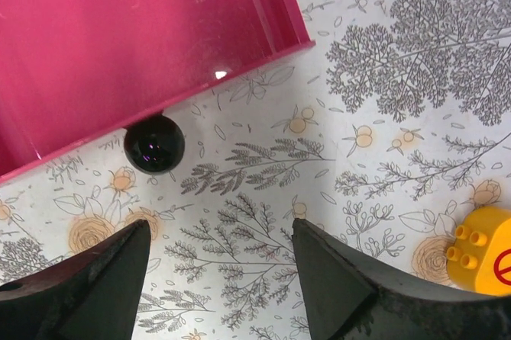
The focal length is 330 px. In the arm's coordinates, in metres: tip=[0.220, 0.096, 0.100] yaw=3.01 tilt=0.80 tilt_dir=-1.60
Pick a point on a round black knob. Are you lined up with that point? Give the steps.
Round black knob: pixel (155, 144)
Going straight down, the gripper lands at: (235, 200)
Gap right in the image ≈ -0.032 m
Gap up in the image ≈ 0.038 m
Image right, in the arm's axes = (cos(yaw), sin(yaw)) = (cos(3.01), sin(3.01)) = (-0.991, 0.131)
Image up, in the arm's axes = (-sin(yaw), cos(yaw)) = (-0.131, -0.991)
Move = gap right · image right + gap up · image up = -0.032 · (-0.991, 0.131) + 0.038 · (-0.131, -0.991) = (0.027, -0.042) m
Goal = tip + move = (0.220, 0.096) + (0.027, -0.042) = (0.247, 0.054) m
Length of the move = √(0.027² + (-0.042)²) = 0.050 m
Lined up (within 0.02 m)? 0.050 ≥ 0.02, so no
